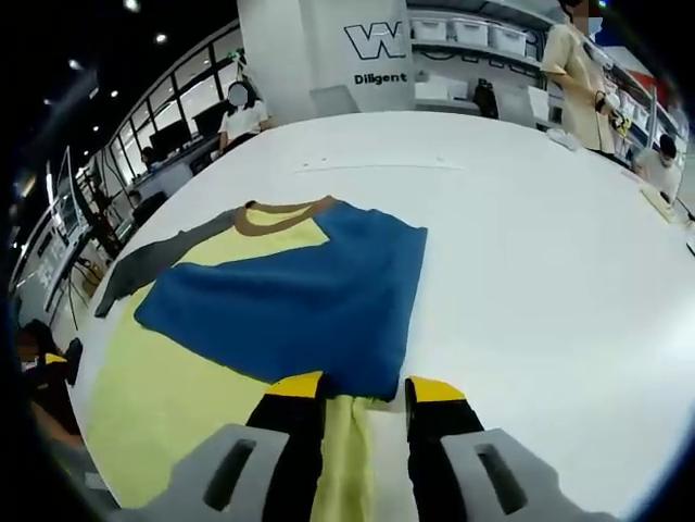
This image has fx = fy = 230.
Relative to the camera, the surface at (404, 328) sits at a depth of 5.2 in.
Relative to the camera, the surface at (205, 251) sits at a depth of 9.1 in.
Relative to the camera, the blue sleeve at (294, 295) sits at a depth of 6.5 in.
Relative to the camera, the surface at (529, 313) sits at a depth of 5.2 in.
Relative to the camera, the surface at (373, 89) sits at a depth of 71.0 in.
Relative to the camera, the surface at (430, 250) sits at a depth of 7.4 in.
